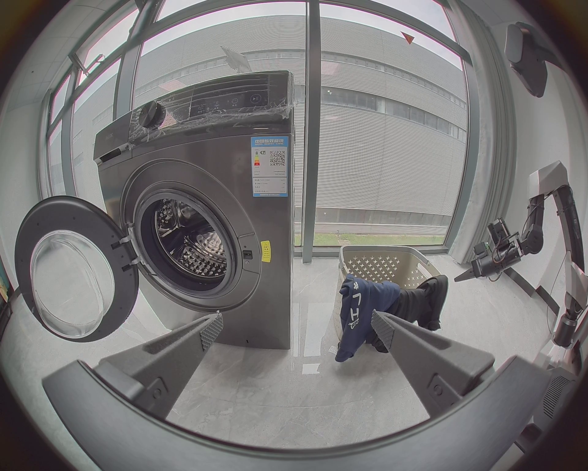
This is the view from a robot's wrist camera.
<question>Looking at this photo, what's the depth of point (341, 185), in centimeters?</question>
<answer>105.7</answer>
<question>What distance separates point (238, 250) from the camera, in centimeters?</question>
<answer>36.0</answer>
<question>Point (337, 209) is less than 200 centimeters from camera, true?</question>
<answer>yes</answer>
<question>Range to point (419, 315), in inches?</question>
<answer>16.7</answer>
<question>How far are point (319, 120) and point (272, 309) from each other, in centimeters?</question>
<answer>91.9</answer>
